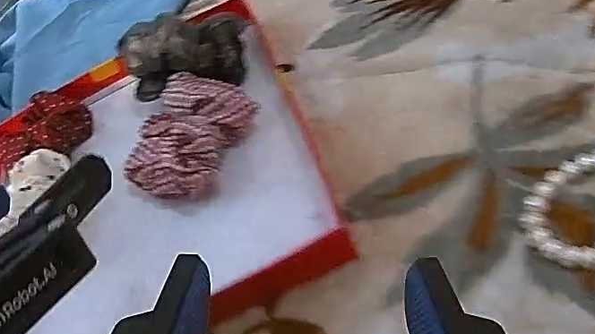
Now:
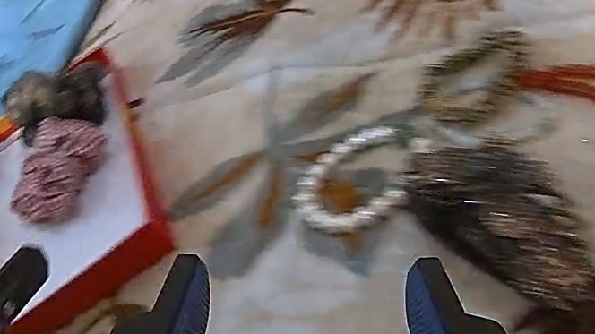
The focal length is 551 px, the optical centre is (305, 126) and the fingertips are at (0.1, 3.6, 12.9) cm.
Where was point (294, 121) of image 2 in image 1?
[505, 124]
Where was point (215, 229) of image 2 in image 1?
[414, 241]
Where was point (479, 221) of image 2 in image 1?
out of view
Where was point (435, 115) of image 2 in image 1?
out of view
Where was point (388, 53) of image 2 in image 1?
out of view
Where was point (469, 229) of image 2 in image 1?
out of view
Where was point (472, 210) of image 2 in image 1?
out of view
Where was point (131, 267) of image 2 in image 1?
[301, 275]
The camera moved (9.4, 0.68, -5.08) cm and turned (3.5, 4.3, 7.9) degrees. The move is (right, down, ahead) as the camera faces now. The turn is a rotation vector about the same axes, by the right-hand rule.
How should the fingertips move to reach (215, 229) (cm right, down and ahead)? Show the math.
In image 1: (414, 241)
Lens distortion: small
Without the rotation = (414, 241) rotated by (-3.5, -4.3, -7.9) degrees = (390, 261)
Parallax in x = 390 − 215 = 175 px
Pixels from centre = 390 − 305 = 85 px
Depth = (focal length × move right − pixels from centre × move ahead) ÷ parallax = (551 × 9.4 − 85 × (-5.08)) ÷ 175 = (5179.4 − (-431.8)) ÷ 175 = 5611.2 ÷ 175 = 32.1 cm
Right of the camera = (x − centre x) × depth ÷ focal length = (215 − 305) × 32.1 ÷ 551 = -5.2 cm
Down from the camera = (y − centre y) × depth ÷ focal length = (229 − 126) × 32.1 ÷ 551 = 6.0 cm
From the fingertips = (right, down, depth) − fingertips = (-5.2, 6.0, 32.1) − (0.1, 3.6, 12.9) = (-5.3, 2.4, 19.2) cm
If I closed now, would that point be between the fingertips? no
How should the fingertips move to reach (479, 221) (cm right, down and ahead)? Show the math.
In image 1: out of view, so can't triangulate
Depth ≈ 19.7 cm
Right of the camera ≈ 6.5 cm
Down from the camera ≈ 3.6 cm
From the fingertips = (right, down, depth) − fingertips = (6.5, 3.6, 19.7) − (0.1, 3.6, 12.9) = (6.4, 0.0, 6.8) cm
If I closed now, would that point be between the fingertips? no
